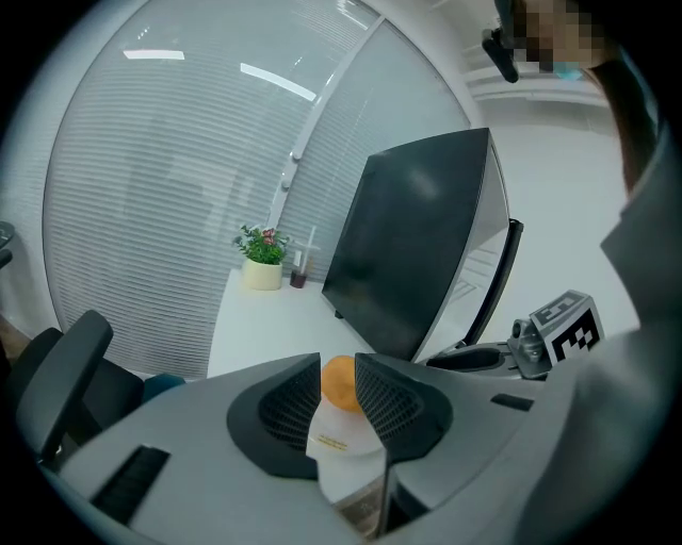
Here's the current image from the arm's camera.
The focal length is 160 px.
pixel x=330, y=341-pixel x=321, y=221 closer to camera: pixel x=330, y=341
depth at pixel x=319, y=244 (m): 0.639
estimated 3D distance, pixel x=330, y=341 to pixel x=475, y=198 (m): 0.360
d_depth(pixel x=211, y=233, pixel x=475, y=198) (m): 0.251
